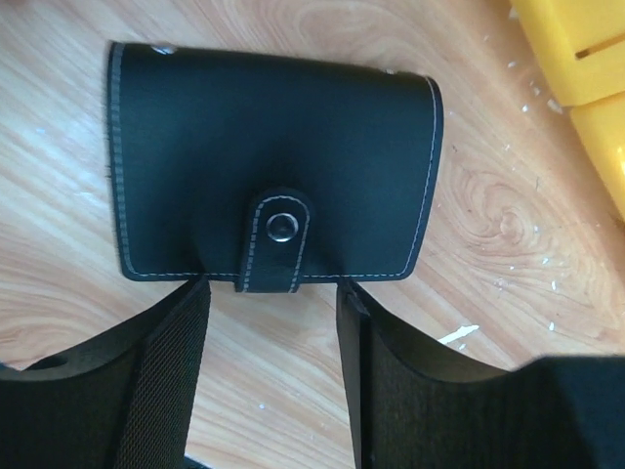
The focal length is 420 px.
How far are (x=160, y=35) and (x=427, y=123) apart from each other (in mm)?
92

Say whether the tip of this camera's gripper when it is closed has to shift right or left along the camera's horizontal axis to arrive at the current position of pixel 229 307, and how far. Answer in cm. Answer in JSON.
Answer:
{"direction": "left", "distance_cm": 1.9}

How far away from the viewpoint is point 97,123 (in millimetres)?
137

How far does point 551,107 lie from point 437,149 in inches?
2.46

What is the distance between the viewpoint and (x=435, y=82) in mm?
146

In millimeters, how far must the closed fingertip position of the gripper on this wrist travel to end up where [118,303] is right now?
61

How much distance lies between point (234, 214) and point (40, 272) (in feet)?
0.248

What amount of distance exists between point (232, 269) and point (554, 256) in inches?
5.61

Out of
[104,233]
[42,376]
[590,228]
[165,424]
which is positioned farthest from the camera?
[590,228]

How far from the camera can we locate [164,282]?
6.17 inches

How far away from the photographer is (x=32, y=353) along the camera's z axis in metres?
0.154

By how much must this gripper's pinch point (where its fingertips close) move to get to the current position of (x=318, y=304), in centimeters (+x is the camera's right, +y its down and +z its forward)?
(1.6, 1.0, 2.5)

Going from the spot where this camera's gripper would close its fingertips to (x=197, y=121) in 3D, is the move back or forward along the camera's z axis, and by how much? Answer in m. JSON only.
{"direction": "back", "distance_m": 0.021}

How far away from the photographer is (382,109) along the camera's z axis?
0.137 metres

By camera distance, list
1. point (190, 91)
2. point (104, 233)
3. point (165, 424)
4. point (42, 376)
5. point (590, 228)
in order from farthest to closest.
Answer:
point (590, 228), point (104, 233), point (190, 91), point (165, 424), point (42, 376)

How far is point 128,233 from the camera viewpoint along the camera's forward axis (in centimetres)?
13.6

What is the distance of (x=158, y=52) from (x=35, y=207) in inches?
2.72

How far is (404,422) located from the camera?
0.203ft

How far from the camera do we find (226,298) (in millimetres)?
164

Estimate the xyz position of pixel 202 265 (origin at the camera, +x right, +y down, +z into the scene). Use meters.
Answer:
(-0.038, 0.011, 0.144)

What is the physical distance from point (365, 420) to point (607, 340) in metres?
0.180

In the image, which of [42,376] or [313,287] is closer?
[42,376]

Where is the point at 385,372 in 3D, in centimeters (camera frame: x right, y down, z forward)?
(1.3, 2.4, 7.5)

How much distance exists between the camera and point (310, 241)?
145 millimetres

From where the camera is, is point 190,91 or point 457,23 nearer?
point 190,91

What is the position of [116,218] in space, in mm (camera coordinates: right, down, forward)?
(-64, -5, 134)

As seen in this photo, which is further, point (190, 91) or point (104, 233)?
point (104, 233)
